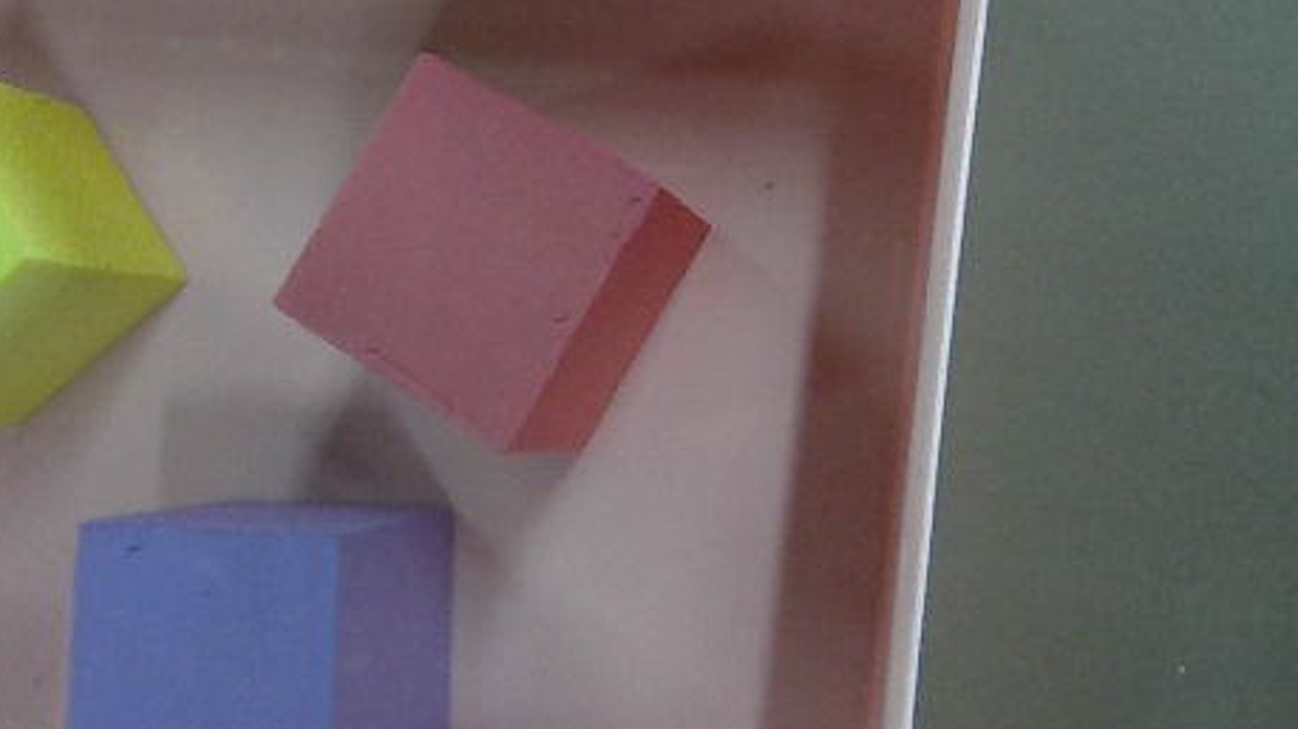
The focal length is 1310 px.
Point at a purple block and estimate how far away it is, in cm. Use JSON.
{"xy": [256, 645], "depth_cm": 26.2}
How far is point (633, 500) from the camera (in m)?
0.311
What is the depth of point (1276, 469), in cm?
28.4
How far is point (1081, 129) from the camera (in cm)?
30.5
